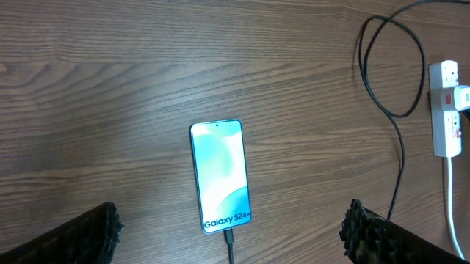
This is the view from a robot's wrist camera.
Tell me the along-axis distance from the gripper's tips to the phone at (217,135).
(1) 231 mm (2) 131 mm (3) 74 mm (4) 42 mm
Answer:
(1) 231 mm
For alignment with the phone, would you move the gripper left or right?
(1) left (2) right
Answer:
(1) left
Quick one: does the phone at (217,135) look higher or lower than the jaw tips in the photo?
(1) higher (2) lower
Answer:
(1) higher
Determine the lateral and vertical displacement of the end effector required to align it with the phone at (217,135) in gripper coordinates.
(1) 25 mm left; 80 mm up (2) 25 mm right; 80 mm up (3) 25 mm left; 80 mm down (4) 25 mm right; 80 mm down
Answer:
(3) 25 mm left; 80 mm down
